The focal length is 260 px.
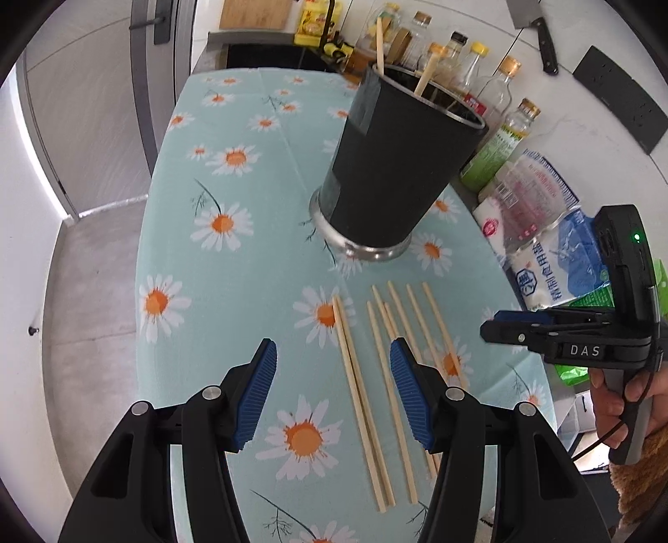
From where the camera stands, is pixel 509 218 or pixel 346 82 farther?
pixel 346 82

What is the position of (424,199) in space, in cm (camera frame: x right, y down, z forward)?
(7.5, -6.7, 20.1)

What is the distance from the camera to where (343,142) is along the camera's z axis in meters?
0.19

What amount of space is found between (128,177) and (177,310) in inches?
54.70

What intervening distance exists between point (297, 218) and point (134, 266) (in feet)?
4.00

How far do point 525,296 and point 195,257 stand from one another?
0.41 m

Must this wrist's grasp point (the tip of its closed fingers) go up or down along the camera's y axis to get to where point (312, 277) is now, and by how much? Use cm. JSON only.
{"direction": "up", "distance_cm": 3.7}

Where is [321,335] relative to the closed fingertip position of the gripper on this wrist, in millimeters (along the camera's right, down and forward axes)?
(-12, 11, 79)

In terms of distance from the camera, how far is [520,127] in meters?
0.28

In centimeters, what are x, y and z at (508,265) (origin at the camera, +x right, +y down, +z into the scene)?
(25.3, -2.1, 31.8)

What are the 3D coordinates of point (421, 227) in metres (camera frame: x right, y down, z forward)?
(0.108, -0.065, 0.308)

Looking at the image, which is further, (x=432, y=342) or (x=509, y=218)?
(x=509, y=218)

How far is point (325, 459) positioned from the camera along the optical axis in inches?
6.37

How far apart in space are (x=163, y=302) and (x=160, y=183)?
0.15 meters

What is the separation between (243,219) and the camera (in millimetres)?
241

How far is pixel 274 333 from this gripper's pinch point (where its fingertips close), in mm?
84

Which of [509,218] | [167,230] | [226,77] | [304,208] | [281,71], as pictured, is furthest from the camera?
[281,71]

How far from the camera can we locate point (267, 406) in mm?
171

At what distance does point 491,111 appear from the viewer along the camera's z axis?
31.0 cm

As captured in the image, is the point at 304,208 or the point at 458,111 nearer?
the point at 458,111

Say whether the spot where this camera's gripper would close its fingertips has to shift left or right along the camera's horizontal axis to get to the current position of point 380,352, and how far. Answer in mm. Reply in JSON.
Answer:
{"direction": "right", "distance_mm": 39}

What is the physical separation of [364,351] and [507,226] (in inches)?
10.79

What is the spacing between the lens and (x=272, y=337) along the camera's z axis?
197 mm

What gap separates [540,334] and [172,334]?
0.28 meters

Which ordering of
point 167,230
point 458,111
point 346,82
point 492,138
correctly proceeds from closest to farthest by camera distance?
point 458,111 < point 167,230 < point 492,138 < point 346,82

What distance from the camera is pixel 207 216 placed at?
0.23 meters

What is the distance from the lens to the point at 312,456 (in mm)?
160
